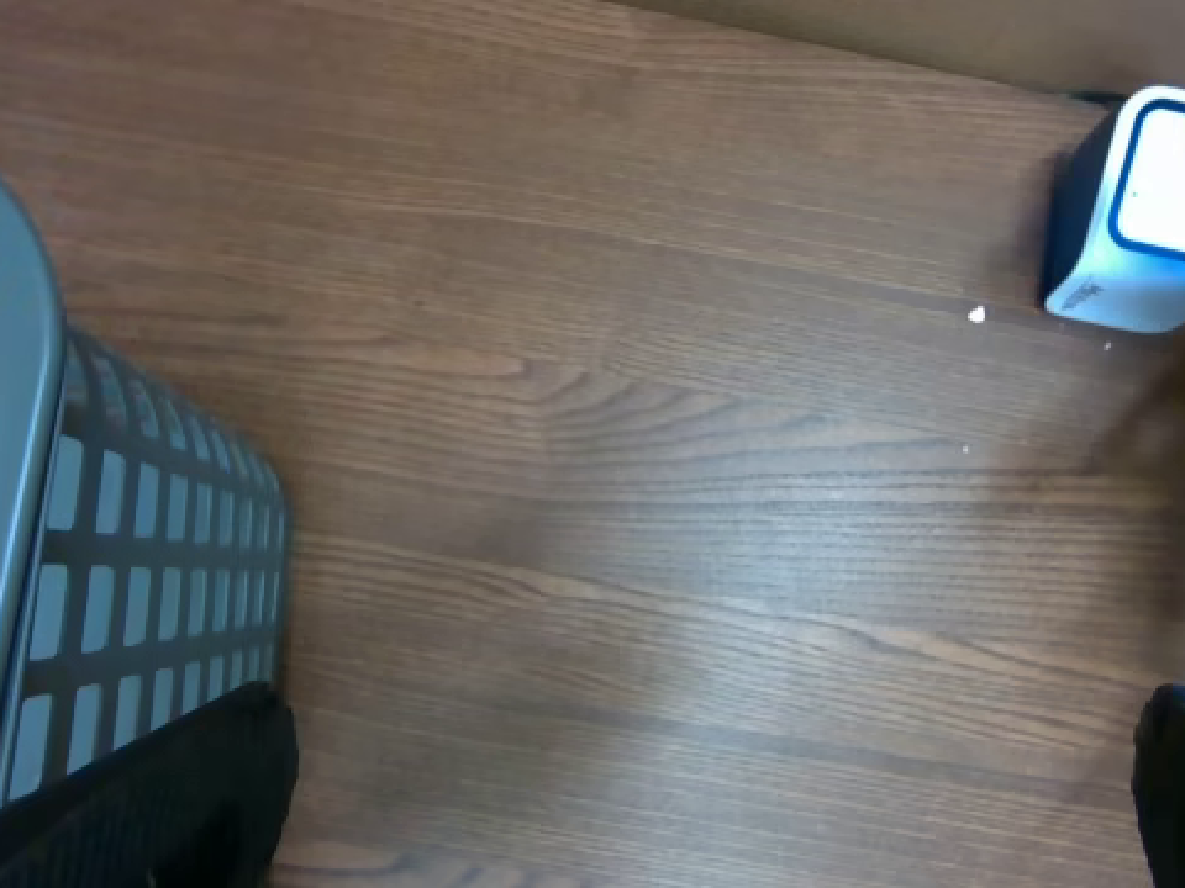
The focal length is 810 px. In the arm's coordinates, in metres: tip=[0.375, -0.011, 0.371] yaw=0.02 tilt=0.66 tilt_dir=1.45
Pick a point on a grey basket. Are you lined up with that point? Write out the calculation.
Grey basket: at (97, 506)
Where the gripper would land if it went straight down: (624, 627)
Error right in the picture ≈ -0.166 m
Error up in the picture ≈ 0.041 m
Picture right, in the arm's axes = (cos(yaw), sin(yaw)) = (cos(0.02), sin(0.02)) = (1.000, 0.020)
Picture up, in the arm's axes = (-sin(yaw), cos(yaw)) = (-0.020, 1.000)
Move = error right × picture right + error up × picture up = -0.166 × (1.000, 0.020) + 0.041 × (-0.020, 1.000) = (-0.167, 0.038) m
Target = tip + move = (0.375, -0.011) + (-0.167, 0.038) = (0.208, 0.027) m
Length of the move = √((-0.167)² + 0.038²) = 0.171 m
Lined up (within 0.02 m)? 0.171 ≥ 0.02, so no
